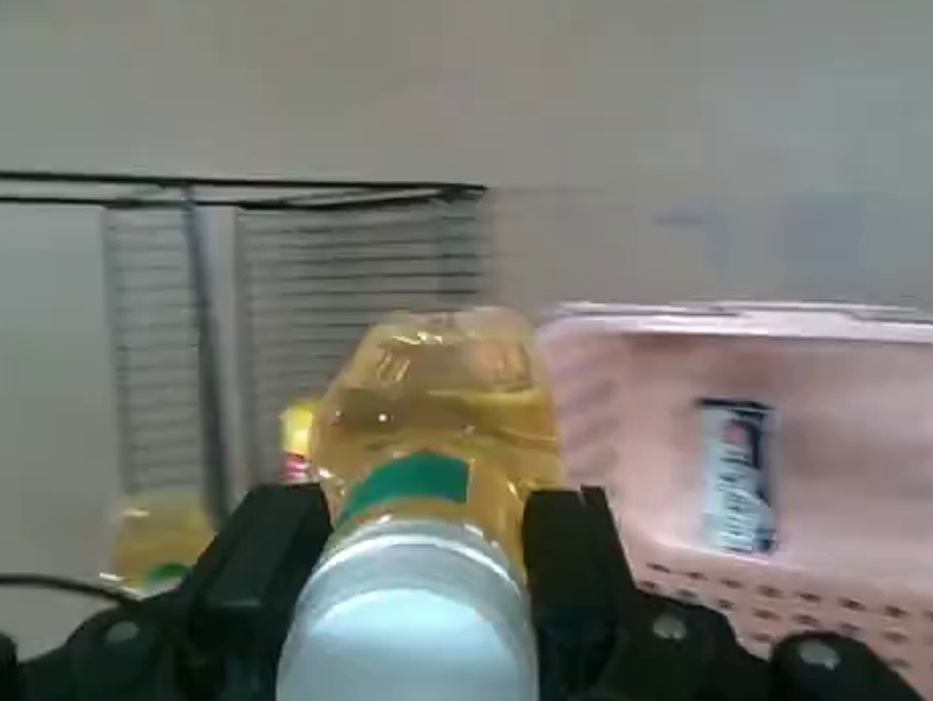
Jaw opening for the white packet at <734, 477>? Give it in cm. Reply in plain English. That'd be about 3.9 centimeters.
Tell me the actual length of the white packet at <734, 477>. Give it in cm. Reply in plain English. I'd guess 8.9 centimeters.
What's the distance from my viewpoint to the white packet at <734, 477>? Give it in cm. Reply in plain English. Somewhere near 46.9 centimeters.
